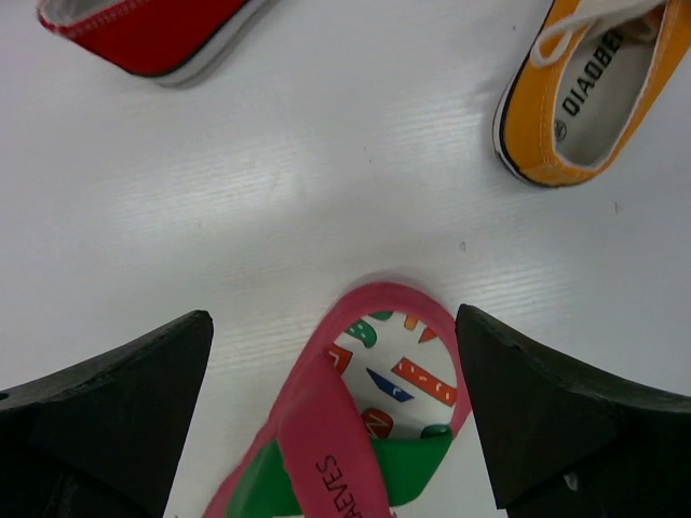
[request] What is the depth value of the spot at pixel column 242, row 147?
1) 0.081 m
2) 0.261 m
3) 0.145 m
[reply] 2)
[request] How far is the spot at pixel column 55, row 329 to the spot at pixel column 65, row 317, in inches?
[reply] 0.5 in.
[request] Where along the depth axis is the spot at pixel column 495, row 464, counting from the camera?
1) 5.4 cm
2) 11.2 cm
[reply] 2)
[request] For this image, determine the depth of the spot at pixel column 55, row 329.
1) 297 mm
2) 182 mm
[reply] 1)
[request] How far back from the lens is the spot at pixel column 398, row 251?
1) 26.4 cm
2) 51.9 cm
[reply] 1)
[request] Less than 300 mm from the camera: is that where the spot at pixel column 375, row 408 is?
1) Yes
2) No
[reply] 1)
